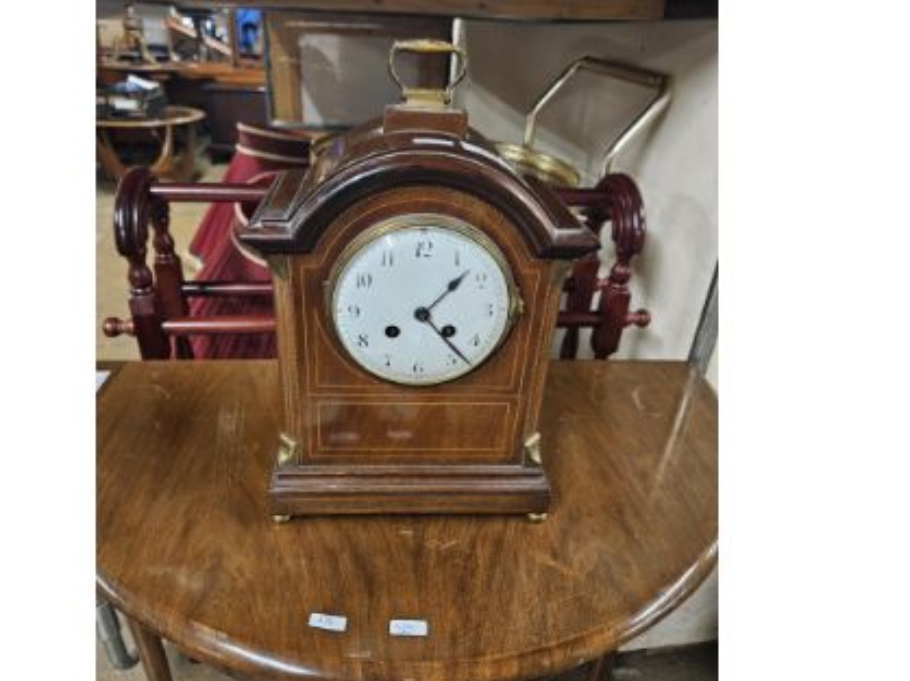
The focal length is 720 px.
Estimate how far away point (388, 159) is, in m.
0.491
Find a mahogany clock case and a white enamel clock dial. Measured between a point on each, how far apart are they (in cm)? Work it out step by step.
Mahogany clock case: at (386, 416), depth: about 57.8 cm
White enamel clock dial: at (423, 301), depth: about 53.4 cm
Gap in the image plane: about 9.7 cm
Depth gap = 57.8 - 53.4 = 4.4 cm
Distance = sqrt(gap in the image plane^2 + depth gap^2) = sqrt(9.7^2 + 4.4^2) = 10.7 cm
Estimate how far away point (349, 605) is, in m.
0.520
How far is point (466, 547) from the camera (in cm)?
57.4
